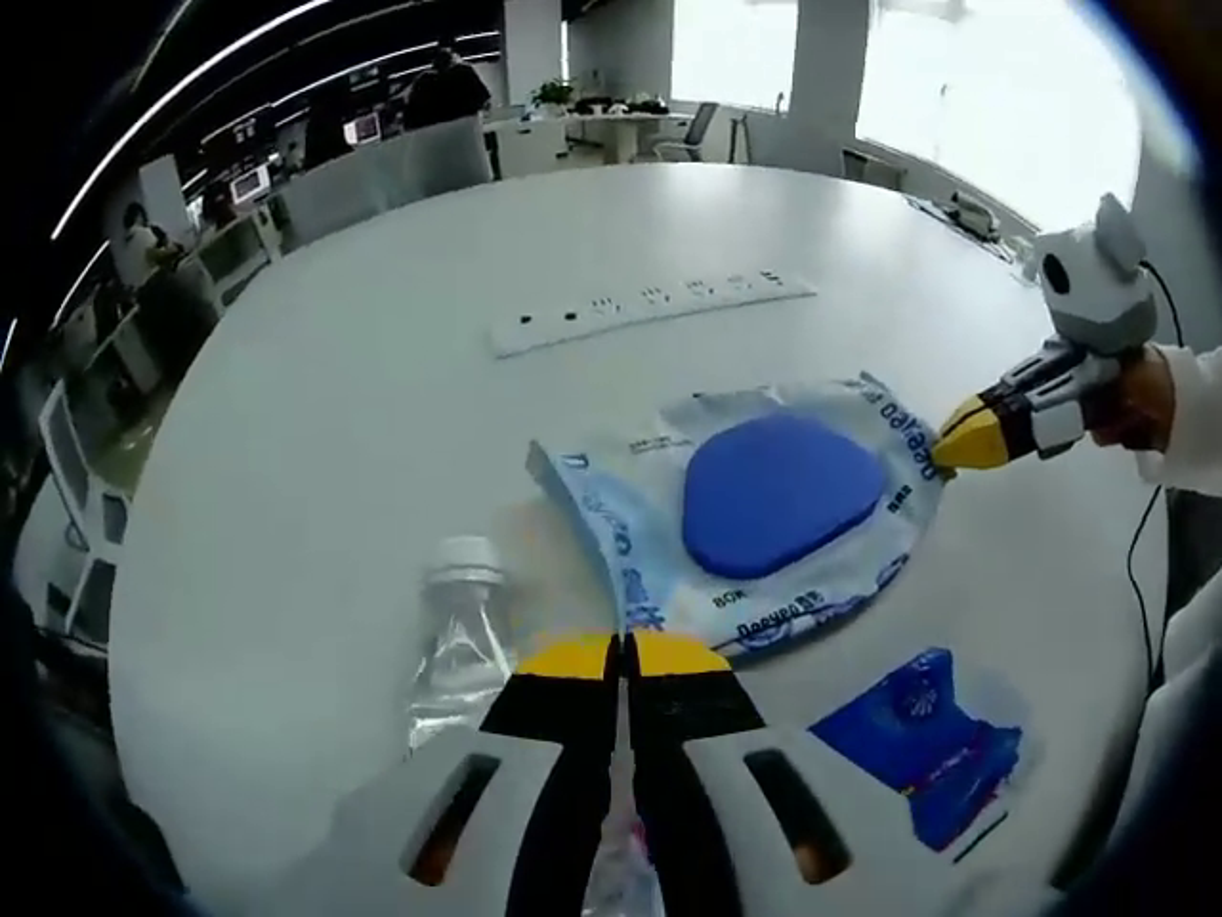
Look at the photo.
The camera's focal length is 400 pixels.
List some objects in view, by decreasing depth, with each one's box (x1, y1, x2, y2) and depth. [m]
white desk: [485, 113, 691, 164], 2.693 m
office chair: [651, 103, 720, 162], 2.093 m
office chair: [743, 115, 844, 178], 0.940 m
office chair: [405, 117, 493, 197], 0.619 m
office chair: [353, 132, 424, 210], 0.556 m
white power strip: [491, 269, 817, 359], 0.285 m
clear plastic bottle: [407, 537, 514, 753], 0.129 m

